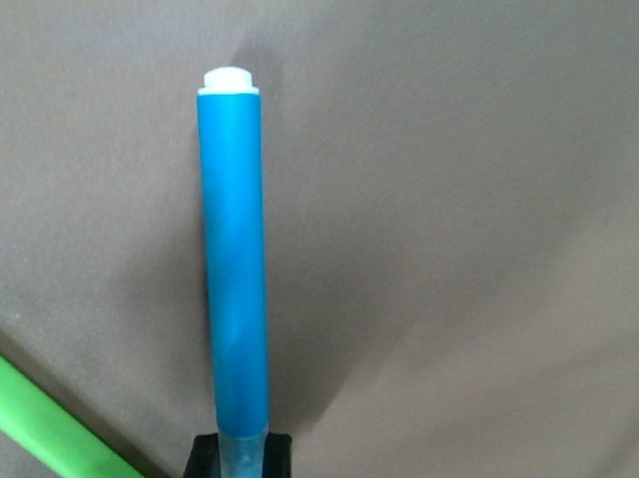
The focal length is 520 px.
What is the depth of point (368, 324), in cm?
16.9
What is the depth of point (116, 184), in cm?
14.9
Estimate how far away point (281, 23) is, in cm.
14.2
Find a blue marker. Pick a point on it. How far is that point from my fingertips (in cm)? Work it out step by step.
Where the fingertips would meet: pixel (241, 463), depth ≈ 16.4 cm
Blue marker: pixel (228, 101), depth ≈ 12.1 cm
Forward = object depth - fingertip depth = 12.1 - 16.4 = -4.3 cm
Right of the fingertips ≈ 0.0 cm
Down from the fingertips ≈ -10.0 cm
Distance = √(forward² + right² + down²) = √((-4.3)² + 0.0² + (-10.0)²) = 10.9 cm
